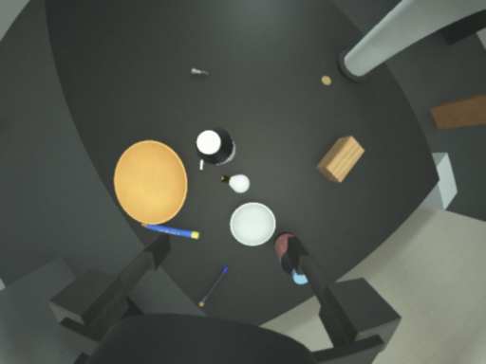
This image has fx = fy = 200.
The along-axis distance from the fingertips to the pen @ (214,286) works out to 10.3in.
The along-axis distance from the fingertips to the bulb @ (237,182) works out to 9.5in.
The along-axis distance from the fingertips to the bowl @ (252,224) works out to 10.7in.
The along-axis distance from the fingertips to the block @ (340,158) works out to 8.5in.
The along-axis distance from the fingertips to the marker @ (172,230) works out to 10.3in.
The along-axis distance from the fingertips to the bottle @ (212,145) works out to 4.5in.
